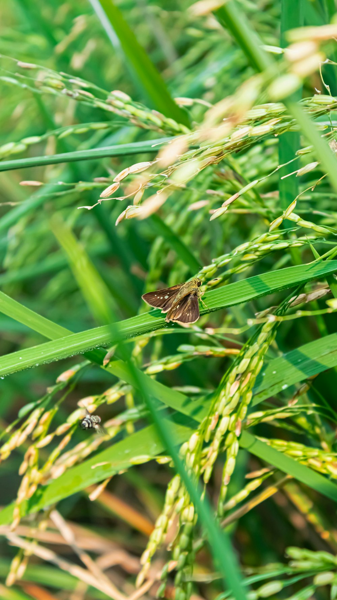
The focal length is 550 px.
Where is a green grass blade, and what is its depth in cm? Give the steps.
Pixel: (84, 272)
Edges: (55, 216), (109, 322)
Apparent size = √((109 − 55)² + (322 − 216)²) = 119 px
Real size ≈ 4.5 cm
Distance from the camera = focal length × real size / apparent size = 550 × 4.5 / 119 = 20.8 cm
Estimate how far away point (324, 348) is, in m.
0.29
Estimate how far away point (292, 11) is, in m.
0.29
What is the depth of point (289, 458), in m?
0.29
